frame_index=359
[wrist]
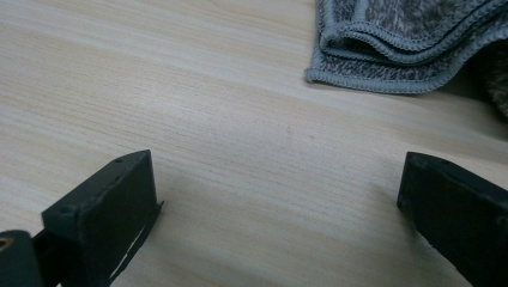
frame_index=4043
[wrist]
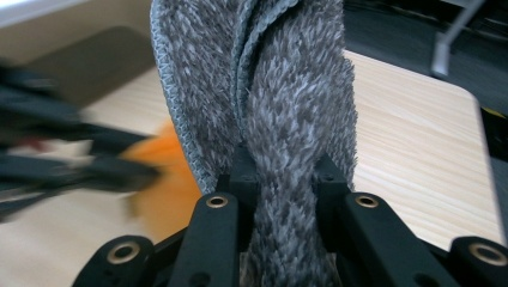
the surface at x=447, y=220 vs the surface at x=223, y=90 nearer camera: surface at x=223, y=90
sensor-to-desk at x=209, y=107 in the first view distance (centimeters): 12
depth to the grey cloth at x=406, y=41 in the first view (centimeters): 11
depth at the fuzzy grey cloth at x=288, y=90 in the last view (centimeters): 8
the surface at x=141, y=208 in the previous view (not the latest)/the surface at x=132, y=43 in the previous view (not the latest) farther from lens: surface at x=132, y=43 in the previous view (not the latest)
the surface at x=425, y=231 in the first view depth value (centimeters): 7
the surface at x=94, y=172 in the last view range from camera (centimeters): 12
